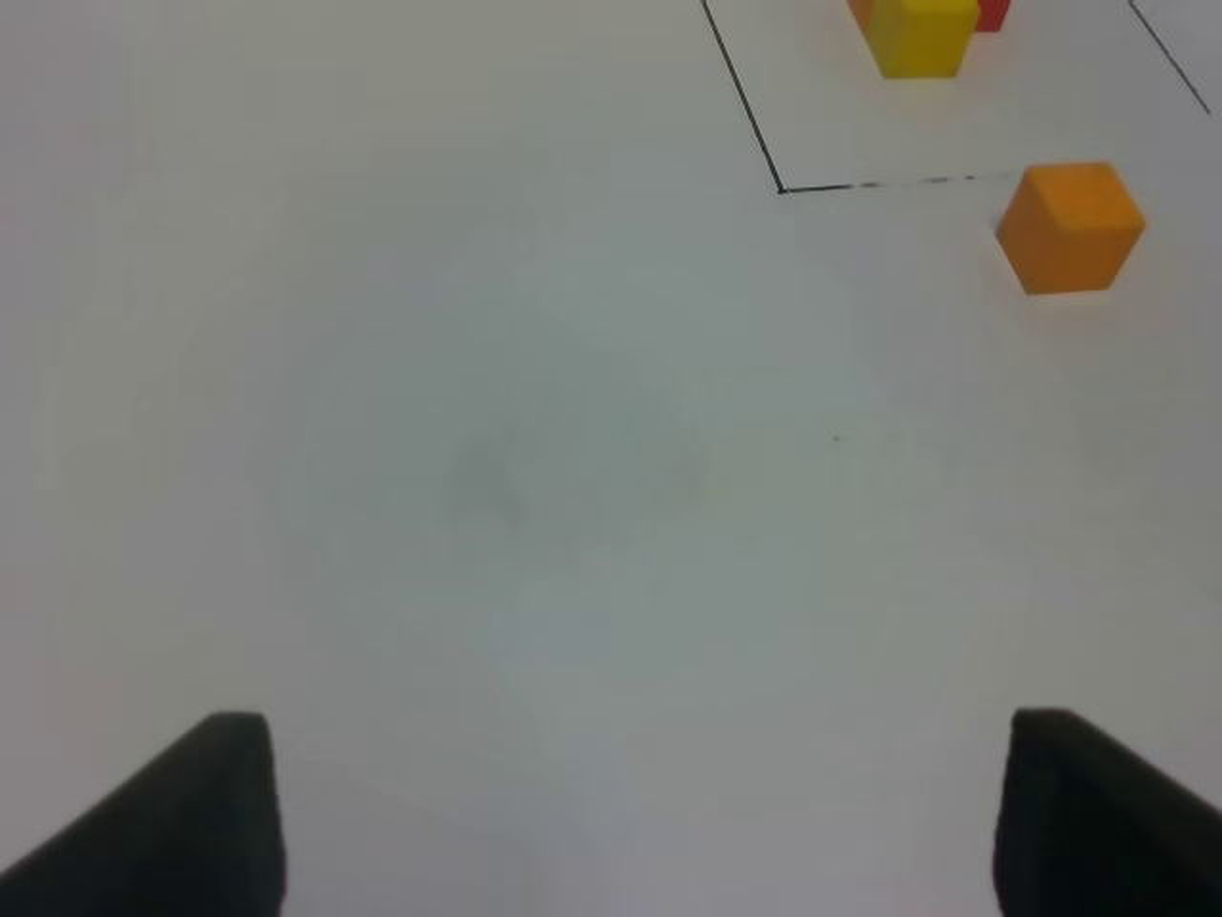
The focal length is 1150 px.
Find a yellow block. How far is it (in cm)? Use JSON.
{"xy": [919, 37], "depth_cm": 58.7}
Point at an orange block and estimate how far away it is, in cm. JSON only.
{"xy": [1072, 228], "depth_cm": 48.2}
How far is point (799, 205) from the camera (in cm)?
53.6
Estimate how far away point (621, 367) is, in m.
0.465
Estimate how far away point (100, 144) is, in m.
0.518
